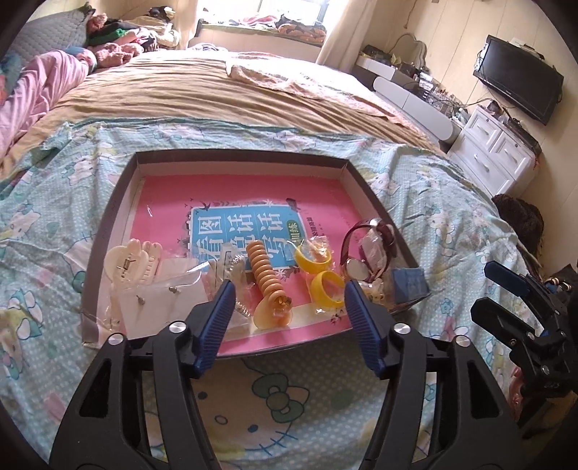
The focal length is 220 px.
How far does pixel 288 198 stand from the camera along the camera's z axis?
10.89 inches

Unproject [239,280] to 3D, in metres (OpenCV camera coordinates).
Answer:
(-0.040, 0.036, 0.174)

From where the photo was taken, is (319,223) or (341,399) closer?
(341,399)

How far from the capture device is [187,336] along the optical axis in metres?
0.071

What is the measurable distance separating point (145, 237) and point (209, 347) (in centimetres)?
16.5

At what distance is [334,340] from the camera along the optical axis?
17.7 cm

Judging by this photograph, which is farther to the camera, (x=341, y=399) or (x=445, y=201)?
(x=445, y=201)

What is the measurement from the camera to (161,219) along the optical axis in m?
0.207

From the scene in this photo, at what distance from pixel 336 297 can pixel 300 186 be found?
0.164 meters

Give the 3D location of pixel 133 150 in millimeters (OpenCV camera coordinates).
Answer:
(-245, -132, 269)

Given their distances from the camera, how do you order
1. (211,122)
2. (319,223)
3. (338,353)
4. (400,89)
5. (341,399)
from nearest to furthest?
(341,399), (338,353), (319,223), (211,122), (400,89)

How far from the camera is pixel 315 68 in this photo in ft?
3.627

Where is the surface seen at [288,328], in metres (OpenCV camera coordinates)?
(0.000, 0.077, 0.173)

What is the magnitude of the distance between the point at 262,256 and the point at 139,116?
16.69 inches

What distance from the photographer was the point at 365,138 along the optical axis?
1.514ft

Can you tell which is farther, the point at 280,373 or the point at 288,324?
the point at 288,324

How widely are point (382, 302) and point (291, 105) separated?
0.518 metres

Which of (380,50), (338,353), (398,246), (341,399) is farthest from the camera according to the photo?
(380,50)

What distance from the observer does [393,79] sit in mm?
1548

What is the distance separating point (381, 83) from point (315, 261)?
2331 millimetres

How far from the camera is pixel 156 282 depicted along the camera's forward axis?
0.430 ft

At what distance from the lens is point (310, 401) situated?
5.41 inches

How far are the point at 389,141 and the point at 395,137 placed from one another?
80 mm
